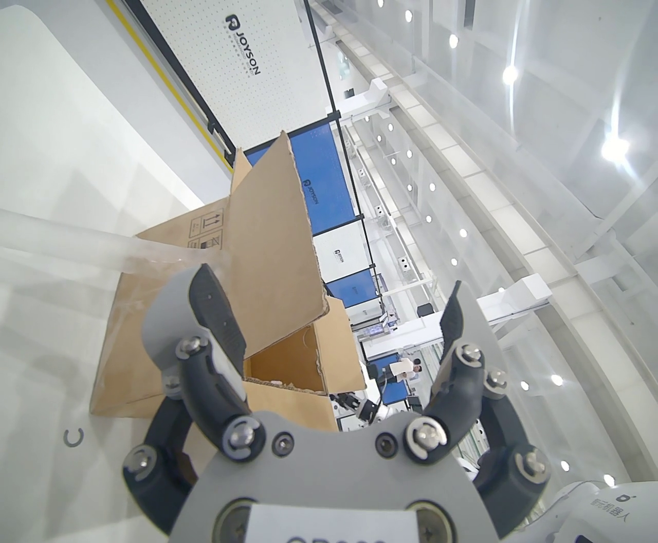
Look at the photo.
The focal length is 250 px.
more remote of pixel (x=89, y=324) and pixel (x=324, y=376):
Pixel (x=324, y=376).
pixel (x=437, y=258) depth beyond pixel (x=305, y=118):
4.6 m.
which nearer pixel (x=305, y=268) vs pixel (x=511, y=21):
Pixel (x=305, y=268).
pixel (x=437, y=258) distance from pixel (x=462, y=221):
1.4 m.
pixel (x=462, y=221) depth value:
5.8 m.
